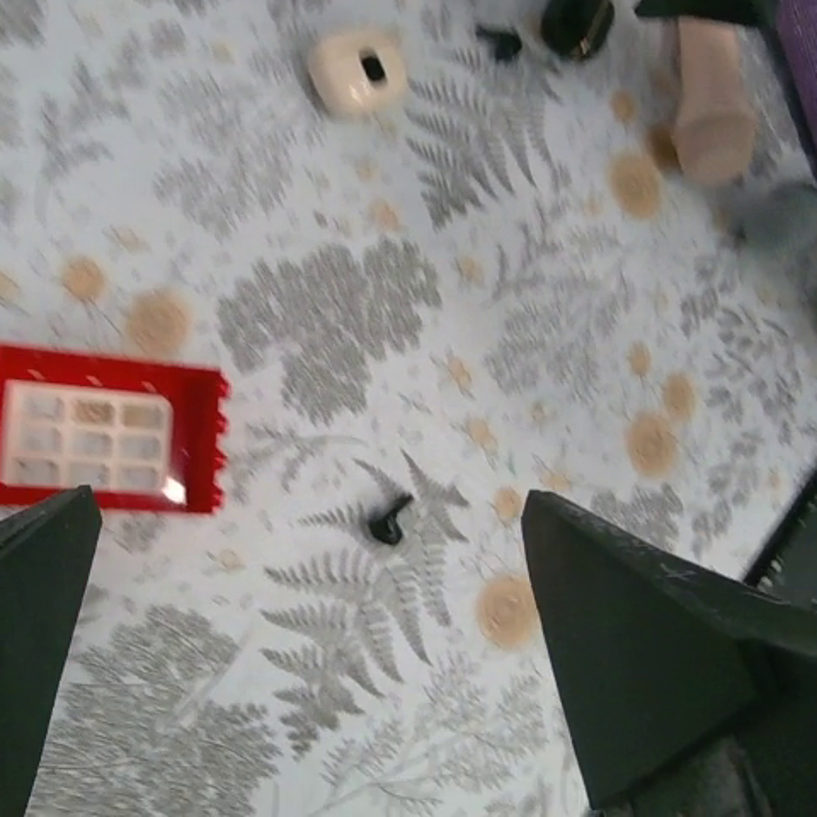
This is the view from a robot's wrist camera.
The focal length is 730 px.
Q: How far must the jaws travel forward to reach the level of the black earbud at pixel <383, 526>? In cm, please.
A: 11.0
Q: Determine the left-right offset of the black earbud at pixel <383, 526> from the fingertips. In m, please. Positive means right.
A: 0.036
